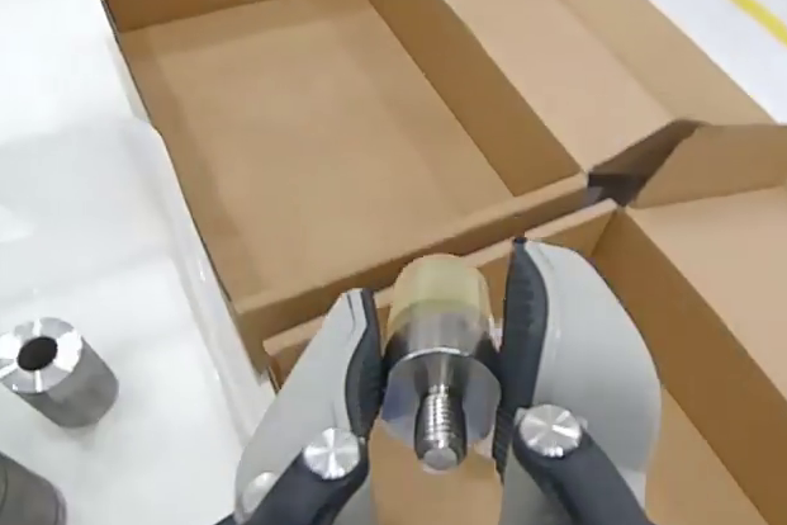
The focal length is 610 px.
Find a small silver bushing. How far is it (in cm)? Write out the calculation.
Pixel: (52, 373)
Opposite edges: (14, 327), (95, 423)
Span in pixels = √((95 - 14)² + (423 - 327)²) = 126 px
Physical span ≈ 6.1 cm
Depth = focal length · physical span / span in pixels = 610 · 6.1 / 126 = 29.5 cm
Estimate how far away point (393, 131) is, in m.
0.440
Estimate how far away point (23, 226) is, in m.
0.307
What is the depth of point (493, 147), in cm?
42.5
